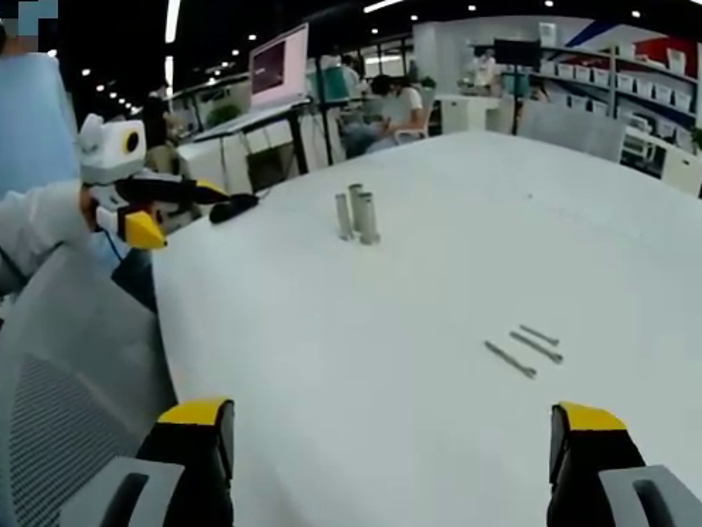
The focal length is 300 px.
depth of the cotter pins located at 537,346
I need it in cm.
21.0
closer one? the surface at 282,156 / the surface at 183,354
surface at 183,354
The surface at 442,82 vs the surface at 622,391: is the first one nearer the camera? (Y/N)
N
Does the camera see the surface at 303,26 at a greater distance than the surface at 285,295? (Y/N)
Y
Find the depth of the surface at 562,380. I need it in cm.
17.7
